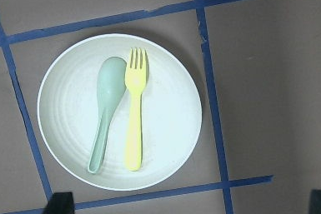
Question: How far are you from the fork near (134, 115)? Measure from the fingertips. Answer in m. Number only.
Answer: 0.326

Question: Forward distance along the approach axis, fingertips to the plate near (168, 129)? Answer in m. Number only.
Answer: 0.329

Question: You're trying to reach the plate near (168, 129). Move left or right?
Answer: left

